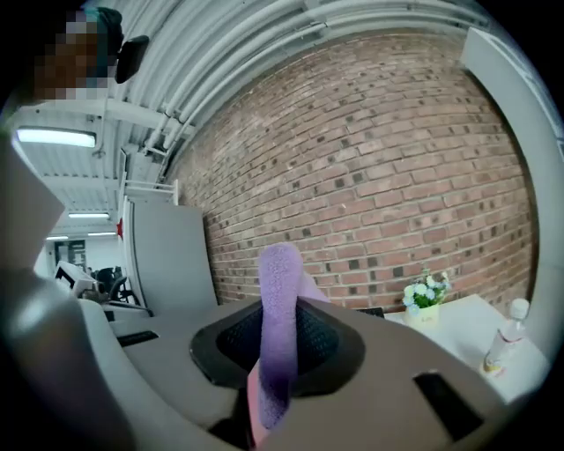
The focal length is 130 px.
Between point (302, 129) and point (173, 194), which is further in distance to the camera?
point (173, 194)

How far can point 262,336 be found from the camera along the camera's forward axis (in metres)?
0.085

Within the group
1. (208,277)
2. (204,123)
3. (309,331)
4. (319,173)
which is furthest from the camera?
(204,123)

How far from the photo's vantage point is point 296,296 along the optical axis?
0.094 meters

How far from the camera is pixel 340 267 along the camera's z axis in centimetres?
54.6

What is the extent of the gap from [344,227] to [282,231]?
0.300 metres

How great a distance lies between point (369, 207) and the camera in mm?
481

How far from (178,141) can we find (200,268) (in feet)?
5.798

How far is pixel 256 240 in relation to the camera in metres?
0.767

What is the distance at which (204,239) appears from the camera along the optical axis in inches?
36.57

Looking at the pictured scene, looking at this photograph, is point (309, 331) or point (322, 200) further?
point (322, 200)

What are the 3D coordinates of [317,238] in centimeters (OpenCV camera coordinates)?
(16.1, 3.5, 59.4)

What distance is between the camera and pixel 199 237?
89.9 centimetres

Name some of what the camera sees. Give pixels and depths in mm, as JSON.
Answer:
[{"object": "cloth", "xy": [277, 326], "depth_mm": 84}]

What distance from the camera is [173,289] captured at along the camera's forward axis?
653 mm

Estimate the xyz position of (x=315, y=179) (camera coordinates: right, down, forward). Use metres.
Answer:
(0.155, -0.238, 0.586)

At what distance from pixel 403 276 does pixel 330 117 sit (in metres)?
0.799

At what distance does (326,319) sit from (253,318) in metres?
0.047
